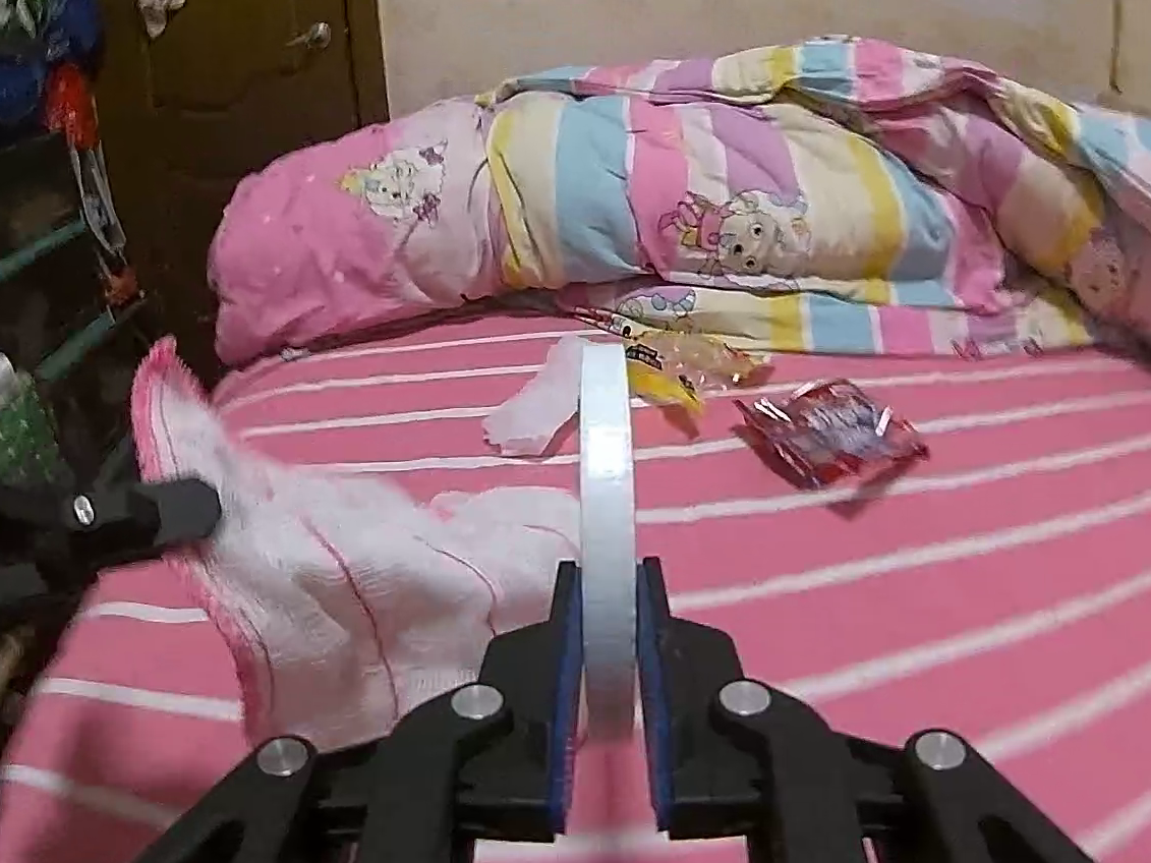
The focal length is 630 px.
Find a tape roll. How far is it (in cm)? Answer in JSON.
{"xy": [601, 665], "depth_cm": 11.1}
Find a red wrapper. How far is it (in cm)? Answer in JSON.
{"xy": [827, 430], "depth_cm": 41.1}
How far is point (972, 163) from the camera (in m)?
0.504
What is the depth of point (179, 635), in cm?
28.3
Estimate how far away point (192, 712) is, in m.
0.242
